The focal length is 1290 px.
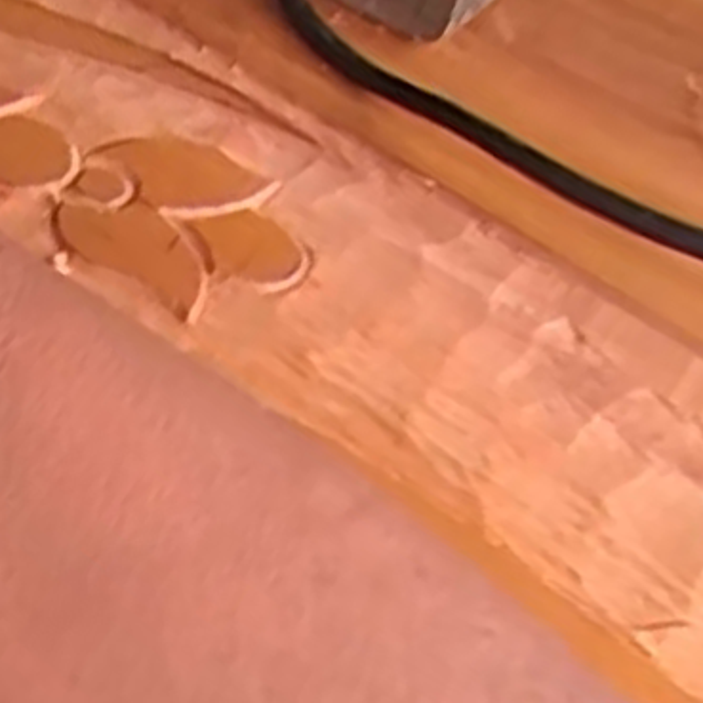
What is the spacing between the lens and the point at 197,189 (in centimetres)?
35.1

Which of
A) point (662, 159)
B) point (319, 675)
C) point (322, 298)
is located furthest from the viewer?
point (662, 159)

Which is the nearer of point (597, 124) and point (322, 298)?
point (322, 298)

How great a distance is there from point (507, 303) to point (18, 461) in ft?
0.553

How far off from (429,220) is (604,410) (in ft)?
0.236

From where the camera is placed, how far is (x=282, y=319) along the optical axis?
1.099 ft

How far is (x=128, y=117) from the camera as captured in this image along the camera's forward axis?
0.367 metres

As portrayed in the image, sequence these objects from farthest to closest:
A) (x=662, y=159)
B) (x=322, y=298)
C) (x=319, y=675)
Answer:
(x=662, y=159), (x=322, y=298), (x=319, y=675)

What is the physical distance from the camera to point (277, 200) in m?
0.358

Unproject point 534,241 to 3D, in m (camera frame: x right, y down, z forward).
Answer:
(0.050, -0.031, 0.360)

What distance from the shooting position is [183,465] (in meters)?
0.218

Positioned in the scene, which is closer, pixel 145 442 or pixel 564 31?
pixel 145 442

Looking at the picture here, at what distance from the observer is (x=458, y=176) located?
0.366 m

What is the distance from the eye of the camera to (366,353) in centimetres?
33.2

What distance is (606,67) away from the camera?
0.406 metres

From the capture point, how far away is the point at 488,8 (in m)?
0.405

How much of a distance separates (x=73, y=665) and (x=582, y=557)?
0.453 feet

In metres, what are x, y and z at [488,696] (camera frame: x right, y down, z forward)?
(0.022, 0.056, 0.215)

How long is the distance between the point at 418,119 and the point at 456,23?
39mm

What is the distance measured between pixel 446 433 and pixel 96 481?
0.126 meters

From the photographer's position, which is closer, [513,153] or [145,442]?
[145,442]

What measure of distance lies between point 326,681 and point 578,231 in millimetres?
176

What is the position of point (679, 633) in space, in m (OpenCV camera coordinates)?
(0.073, 0.063, 0.298)
